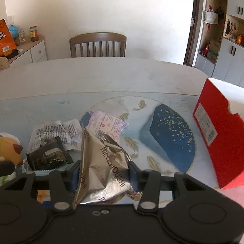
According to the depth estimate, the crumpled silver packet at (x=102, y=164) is 0.120 m from the camera.
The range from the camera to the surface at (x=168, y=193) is 0.196 m.
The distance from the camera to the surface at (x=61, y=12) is 0.851 m.
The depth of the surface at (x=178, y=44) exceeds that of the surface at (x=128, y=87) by 0.742 m.
